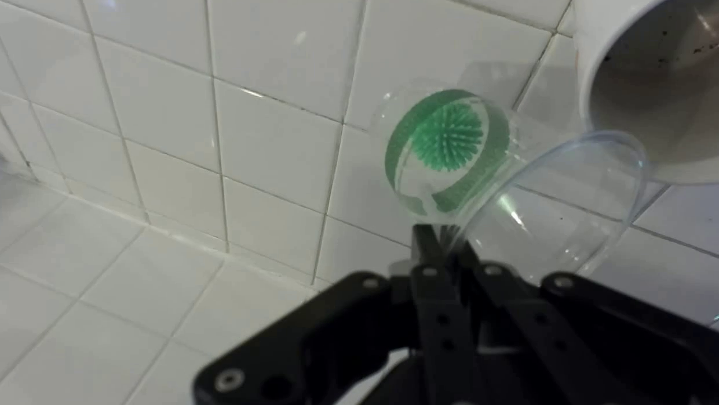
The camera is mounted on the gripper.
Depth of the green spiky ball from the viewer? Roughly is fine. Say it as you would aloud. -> seventeen centimetres
